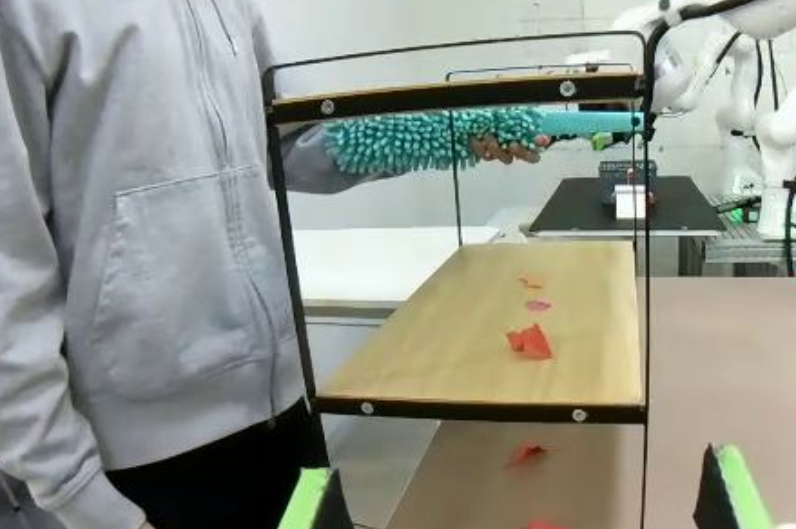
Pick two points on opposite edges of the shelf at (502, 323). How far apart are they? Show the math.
Real size: about 19.6 cm
Edge pixels: (383, 323), (640, 323)
Size in pixels = 640 - 383 = 257 px
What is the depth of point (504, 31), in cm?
342.2
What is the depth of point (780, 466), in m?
0.542
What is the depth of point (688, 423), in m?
0.638
